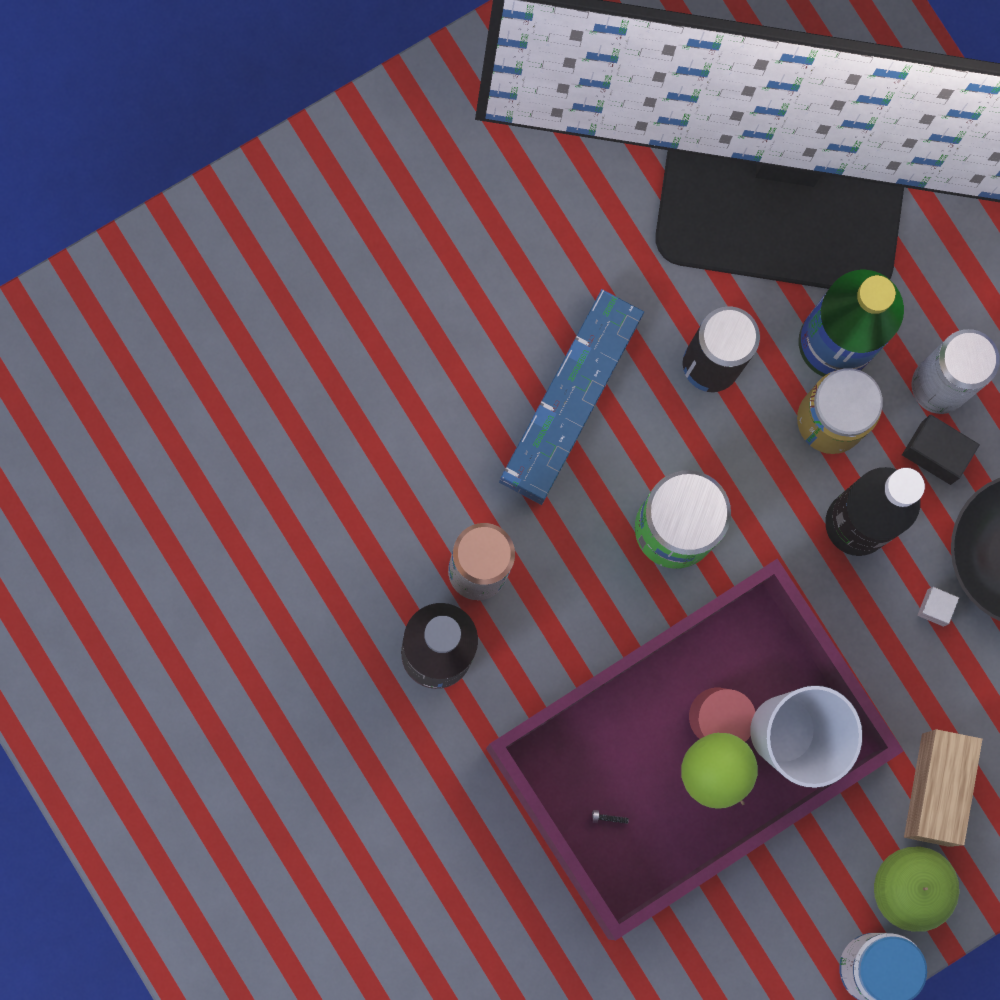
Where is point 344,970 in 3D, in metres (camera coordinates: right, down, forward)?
(-0.137, 0.413, 2.523)

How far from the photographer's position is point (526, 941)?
2.534m

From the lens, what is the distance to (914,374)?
102.77 inches

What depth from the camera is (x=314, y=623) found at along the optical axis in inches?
100.96

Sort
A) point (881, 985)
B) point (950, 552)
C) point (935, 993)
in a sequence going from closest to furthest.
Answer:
point (881, 985) → point (950, 552) → point (935, 993)

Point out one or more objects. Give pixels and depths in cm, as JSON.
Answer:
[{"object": "block", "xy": [943, 788], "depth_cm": 250.7}, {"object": "cup", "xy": [808, 735], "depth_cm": 252.4}]

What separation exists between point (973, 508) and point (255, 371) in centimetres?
65.8

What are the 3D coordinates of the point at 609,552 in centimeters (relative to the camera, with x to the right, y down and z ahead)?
(9.9, 4.7, 258.7)

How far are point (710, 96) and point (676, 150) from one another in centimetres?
17.8

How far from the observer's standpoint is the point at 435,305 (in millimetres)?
2611

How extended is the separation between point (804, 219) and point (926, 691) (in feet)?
1.456

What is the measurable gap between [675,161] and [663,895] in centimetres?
66.9

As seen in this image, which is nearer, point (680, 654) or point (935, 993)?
point (680, 654)

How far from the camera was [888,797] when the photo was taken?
101.10 inches

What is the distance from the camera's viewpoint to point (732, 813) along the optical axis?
100.63 inches

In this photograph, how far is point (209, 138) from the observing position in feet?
10.894

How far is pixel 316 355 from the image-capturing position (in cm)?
259.9

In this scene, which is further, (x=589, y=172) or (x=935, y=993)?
(x=935, y=993)
